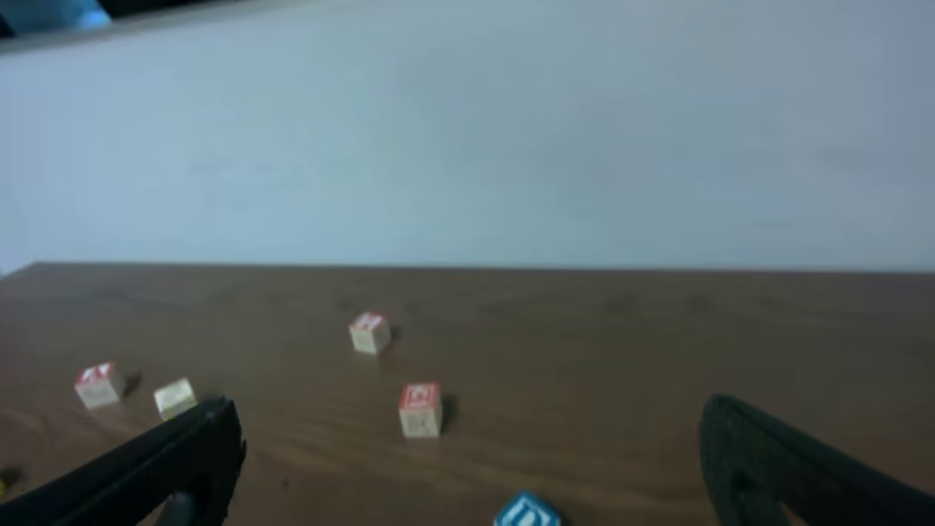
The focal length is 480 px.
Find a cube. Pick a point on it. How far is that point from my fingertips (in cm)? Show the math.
Where the fingertips would meet: pixel (462, 435), depth: about 9.5 cm
Cube: pixel (97, 383), depth: about 46.4 cm
Forward = object depth - fingertip depth = 46.4 - 9.5 = 36.9 cm
Right of the fingertips: about -36.2 cm
Down from the fingertips: about 8.7 cm
Total distance = sqrt(forward^2 + right^2 + down^2) = sqrt(36.9^2 + (-36.2)^2 + 8.7^2) = 52.4 cm
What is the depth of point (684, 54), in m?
0.521
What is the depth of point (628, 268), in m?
0.636
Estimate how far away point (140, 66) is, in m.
0.717
